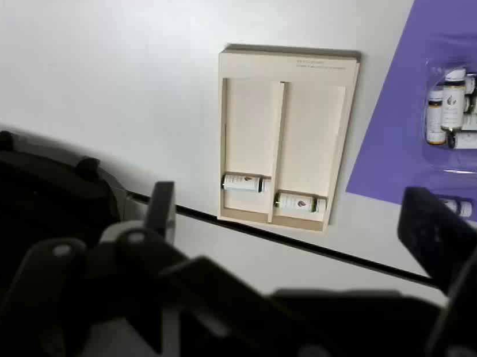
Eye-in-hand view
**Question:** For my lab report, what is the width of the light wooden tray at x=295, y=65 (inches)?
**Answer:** 7.4 inches.

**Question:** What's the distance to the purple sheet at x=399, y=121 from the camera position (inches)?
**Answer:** 23.4 inches.

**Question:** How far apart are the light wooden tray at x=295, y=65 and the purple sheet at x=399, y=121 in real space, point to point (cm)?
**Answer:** 17.1 centimetres.

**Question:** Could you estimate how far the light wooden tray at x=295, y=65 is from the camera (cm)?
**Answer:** 56.5 centimetres.

